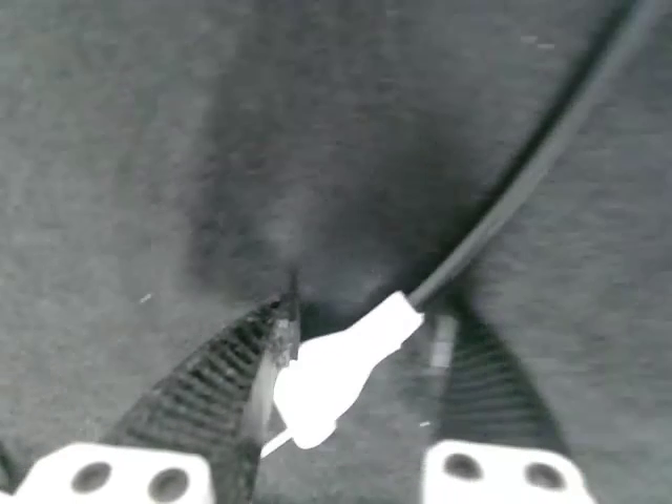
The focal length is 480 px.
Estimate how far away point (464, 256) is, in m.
0.104
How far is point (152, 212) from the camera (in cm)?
11.1
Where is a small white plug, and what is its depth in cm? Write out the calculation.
Location: (320, 383)
Endpoints: (299, 347), (358, 396)
Size in pixels = √((358 − 299)² + (396 − 347)²) = 77 px
Real size ≈ 2.0 cm
Depth = focal length × real size / size in pixels = 480 × 2.0 / 77 = 12.5 cm
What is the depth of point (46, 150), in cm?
10.7
